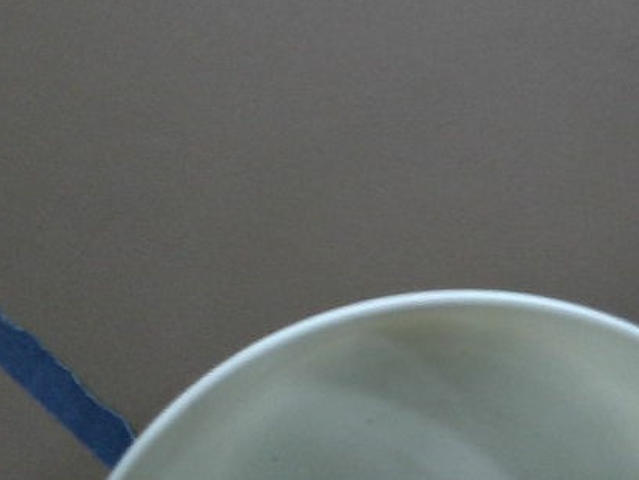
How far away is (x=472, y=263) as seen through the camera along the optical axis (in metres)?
0.175

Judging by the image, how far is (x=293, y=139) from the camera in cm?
18.4

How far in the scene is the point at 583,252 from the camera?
0.172m

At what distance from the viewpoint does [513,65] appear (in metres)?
0.182

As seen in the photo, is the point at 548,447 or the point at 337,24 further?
the point at 337,24

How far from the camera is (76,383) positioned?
17.9 centimetres

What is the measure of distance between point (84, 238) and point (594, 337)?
0.406 feet

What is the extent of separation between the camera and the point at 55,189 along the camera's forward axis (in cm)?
18.8

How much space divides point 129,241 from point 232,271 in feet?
0.086

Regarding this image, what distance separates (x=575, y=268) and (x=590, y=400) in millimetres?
31

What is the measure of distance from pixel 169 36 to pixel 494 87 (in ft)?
0.280

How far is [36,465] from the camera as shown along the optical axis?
0.177 meters

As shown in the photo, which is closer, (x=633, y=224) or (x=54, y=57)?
(x=633, y=224)

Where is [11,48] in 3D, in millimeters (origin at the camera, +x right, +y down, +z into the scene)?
(-80, -50, 196)

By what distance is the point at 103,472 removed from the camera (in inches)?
6.91

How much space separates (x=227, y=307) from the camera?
0.587 feet

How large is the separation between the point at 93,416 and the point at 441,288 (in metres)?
0.086

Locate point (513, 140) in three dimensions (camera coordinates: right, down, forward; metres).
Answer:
(0.048, -0.025, 0.179)

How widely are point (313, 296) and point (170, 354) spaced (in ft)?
0.118

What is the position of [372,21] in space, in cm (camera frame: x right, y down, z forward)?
(1.4, -5.7, 18.8)
